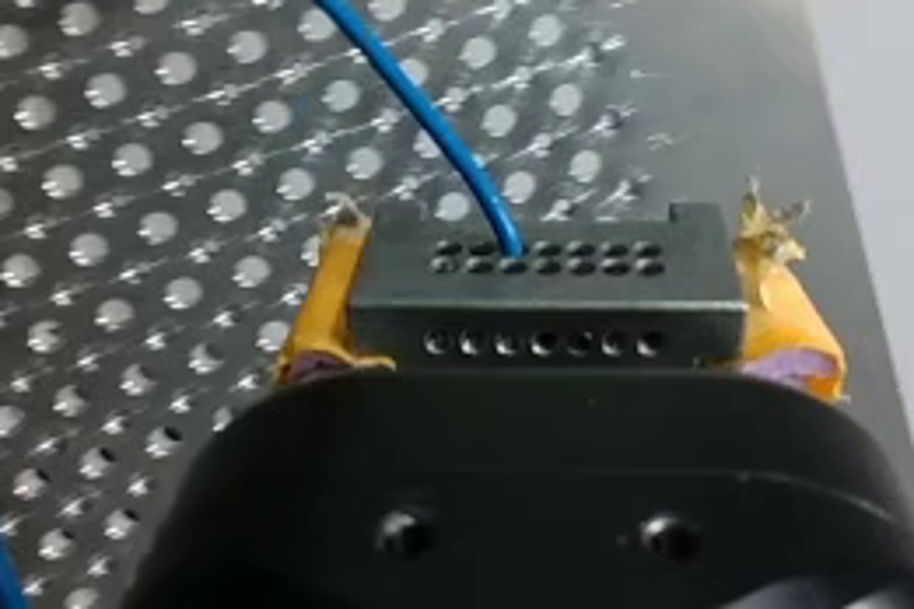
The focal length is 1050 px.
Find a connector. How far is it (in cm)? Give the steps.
Pixel: (541, 313)
Opposite edges: (351, 289), (740, 284)
Apparent span = √((740 − 351)² + (289 − 284)²) = 389 px
Real span ≈ 4.4 cm
Depth = focal length × real span ÷ apparent span = 1050 × 4.4 ÷ 389 = 11.9 cm
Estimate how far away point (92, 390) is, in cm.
30.0
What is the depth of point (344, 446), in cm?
8.0
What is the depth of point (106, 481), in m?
0.30
